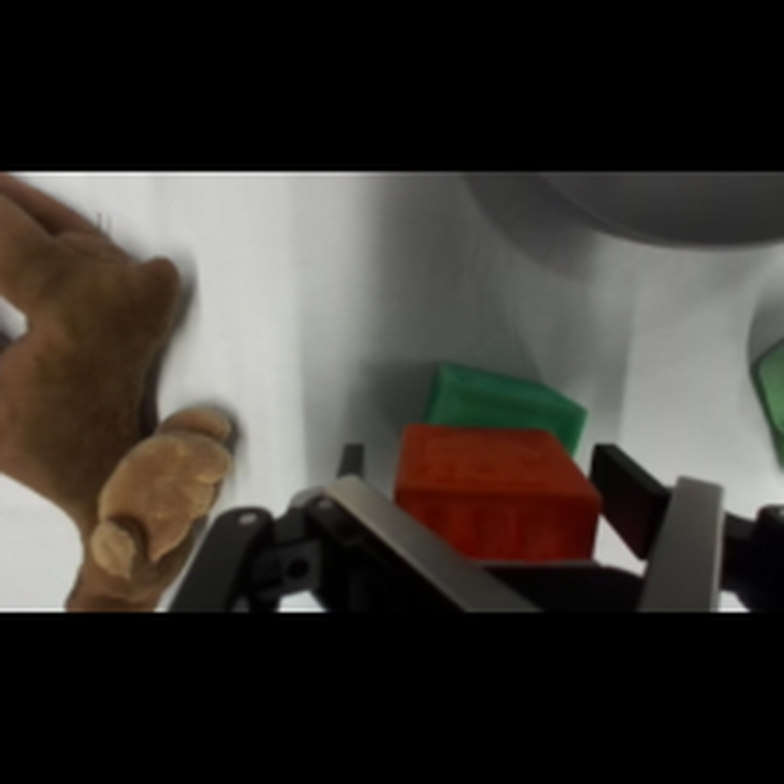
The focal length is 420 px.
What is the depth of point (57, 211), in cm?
18.9
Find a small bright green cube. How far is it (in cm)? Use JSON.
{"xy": [460, 397], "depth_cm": 16.2}
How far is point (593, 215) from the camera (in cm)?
13.6
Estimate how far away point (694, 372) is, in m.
0.208
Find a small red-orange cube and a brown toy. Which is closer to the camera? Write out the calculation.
Small red-orange cube: pixel (495, 495), depth ≈ 11.3 cm
Brown toy: pixel (71, 390), depth ≈ 17.2 cm
Compare the depths: 11.3 < 17.2
Closer: small red-orange cube
